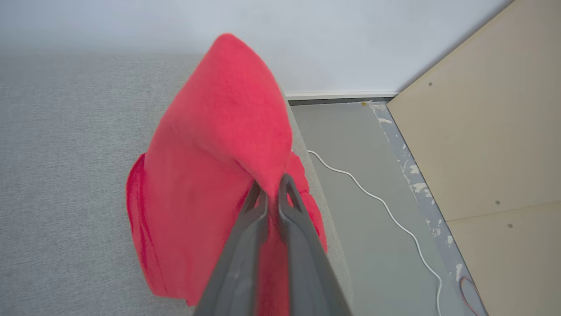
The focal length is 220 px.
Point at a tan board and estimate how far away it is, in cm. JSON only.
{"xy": [476, 113], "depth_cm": 70.7}
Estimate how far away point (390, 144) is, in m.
1.018
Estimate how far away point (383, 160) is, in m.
0.960
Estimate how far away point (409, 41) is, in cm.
66.7
